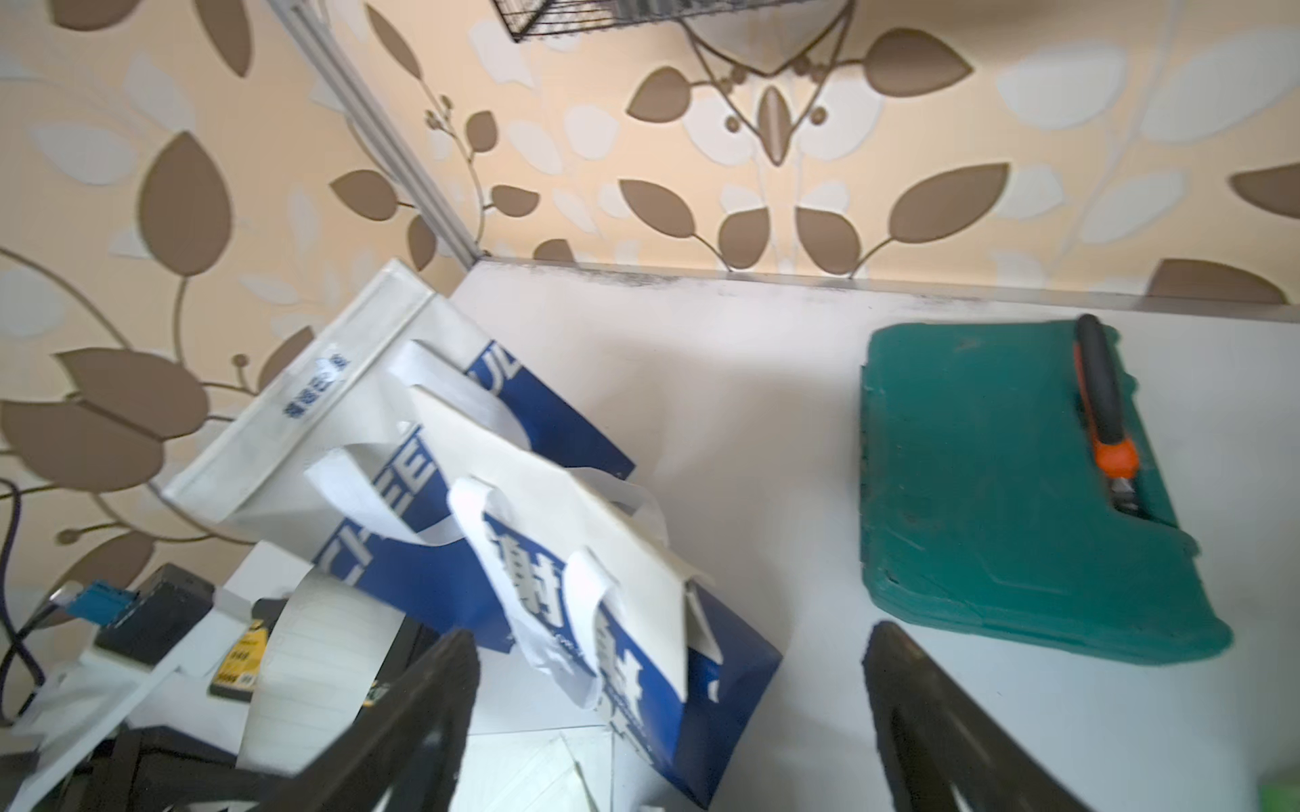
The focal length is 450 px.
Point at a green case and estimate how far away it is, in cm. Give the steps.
Pixel: (999, 545)
Edges: (1046, 645), (1047, 323)
Apparent span = √((1047 − 1046)² + (645 − 323)²) = 322 px
True span ≈ 23.4 cm
Distance from the camera = focal length × true span / apparent span = 450 × 23.4 / 322 = 32.7 cm
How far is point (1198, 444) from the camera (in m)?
0.353
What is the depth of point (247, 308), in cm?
61.1
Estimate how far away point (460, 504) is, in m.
0.260
